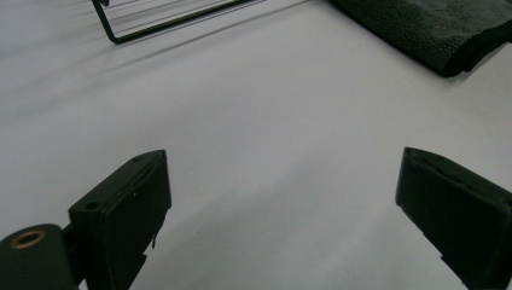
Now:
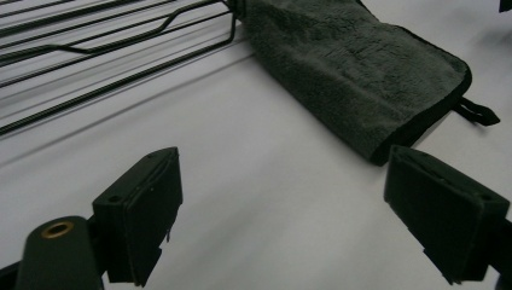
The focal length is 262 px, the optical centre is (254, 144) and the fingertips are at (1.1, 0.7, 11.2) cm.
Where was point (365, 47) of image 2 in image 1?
out of view
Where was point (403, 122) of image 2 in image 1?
[475, 33]
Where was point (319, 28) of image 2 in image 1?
out of view
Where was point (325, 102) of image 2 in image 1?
[399, 21]
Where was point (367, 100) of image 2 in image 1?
[440, 17]
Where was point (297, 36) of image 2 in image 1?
out of view
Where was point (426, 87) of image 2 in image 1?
[488, 14]
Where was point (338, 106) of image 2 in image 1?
[413, 24]
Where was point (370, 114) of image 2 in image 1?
[444, 29]
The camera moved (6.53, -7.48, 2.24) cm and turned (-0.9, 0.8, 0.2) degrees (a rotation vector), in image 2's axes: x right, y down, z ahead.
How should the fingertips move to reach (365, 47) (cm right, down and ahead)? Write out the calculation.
Same point in image 1: out of view, so can't triangulate
Estimated depth ≈ 22.9 cm
Right of the camera = (x − centre x) × depth / focal length = (365 − 254) × 22.9 / 262 = 9.7 cm
Down from the camera = (y − centre y) × depth / focal length = (47 − 144) × 22.9 / 262 = -8.5 cm
From the fingertips = (right, down, depth) − fingertips = (9.7, -8.5, 22.9) − (1.1, 0.7, 11.2) = (8.6, -9.2, 11.7) cm
Between the fingers? no
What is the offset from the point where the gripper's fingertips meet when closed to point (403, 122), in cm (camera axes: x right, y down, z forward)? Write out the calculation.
Same point in image 1: (475, 33)
Lens distortion: small
Corrected for the turn = (475, 33) rotated by (0.9, -0.8, -0.2) degrees = (470, 29)
Parallax in y = 29 − 122 = -93 px
Pixels from centre = 29 − 144 = -115 px
Depth = (focal length × move down − pixels from centre × move ahead) / parallax = (262 × (-7.48) − (-115) × 2.24) / (-93) = (-1959.76 − (-257.6)) / (-93) = -1702.16 / (-93) = 18.3 cm
Right of the camera = (x − centre x) × depth / focal length = (403 − 254) × 18.3 / 262 = 10.4 cm
Down from the camera = (y − centre y) × depth / focal length = (122 − 144) × 18.3 / 262 = -1.5 cm
From the fingertips = (right, down, depth) − fingertips = (10.4, -1.5, 18.3) − (1.1, 0.7, 11.2) = (9.3, -2.2, 7.1) cm
Between the fingers? no
